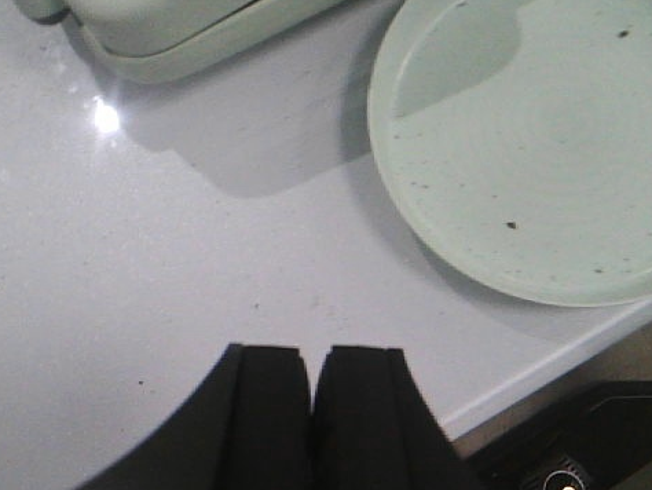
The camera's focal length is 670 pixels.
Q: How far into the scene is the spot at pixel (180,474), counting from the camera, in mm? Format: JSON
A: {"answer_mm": 77}
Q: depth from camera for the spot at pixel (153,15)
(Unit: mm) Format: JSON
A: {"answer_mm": 257}
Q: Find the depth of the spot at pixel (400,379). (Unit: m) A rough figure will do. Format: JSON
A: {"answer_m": 0.11}
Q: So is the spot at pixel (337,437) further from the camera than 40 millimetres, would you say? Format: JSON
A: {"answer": true}
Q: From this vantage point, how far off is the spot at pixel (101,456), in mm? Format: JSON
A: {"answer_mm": 304}
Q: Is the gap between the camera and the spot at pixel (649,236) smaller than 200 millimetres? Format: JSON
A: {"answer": false}
